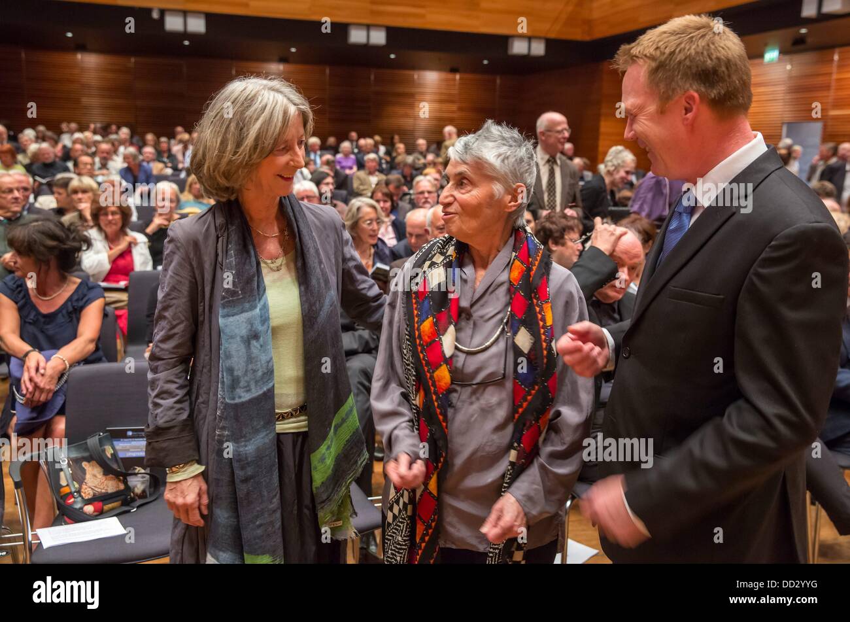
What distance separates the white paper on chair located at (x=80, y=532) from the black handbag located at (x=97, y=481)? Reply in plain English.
Best guess: 15 cm.
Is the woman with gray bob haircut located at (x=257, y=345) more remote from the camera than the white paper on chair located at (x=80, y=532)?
no
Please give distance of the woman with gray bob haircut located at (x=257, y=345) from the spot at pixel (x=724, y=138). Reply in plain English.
approx 97 cm
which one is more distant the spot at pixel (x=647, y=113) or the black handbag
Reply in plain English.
The black handbag is deeper.
